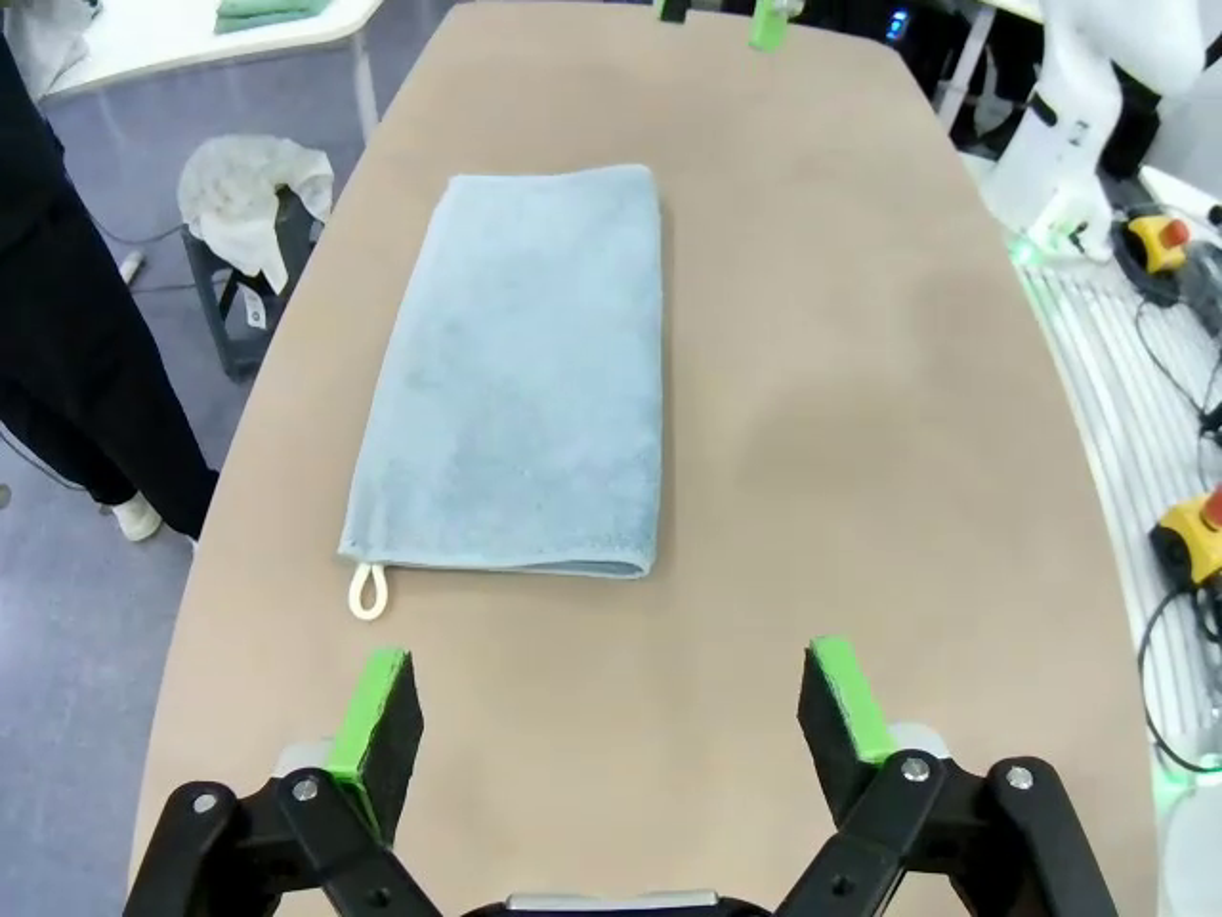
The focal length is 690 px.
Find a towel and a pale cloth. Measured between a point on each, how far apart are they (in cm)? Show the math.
Towel: pixel (518, 373), depth: about 43.5 cm
Pale cloth: pixel (251, 191), depth: about 117.3 cm
Difference across the image: about 81.8 cm
Depth difference = 117.3 - 43.5 = 73.8 cm
Total distance = sqrt(difference across the image^2 + depth difference^2) = sqrt(81.8^2 + 73.8^2) = 110.2 cm
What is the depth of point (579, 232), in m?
0.507
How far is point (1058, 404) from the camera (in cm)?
45.6
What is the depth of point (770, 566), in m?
0.379
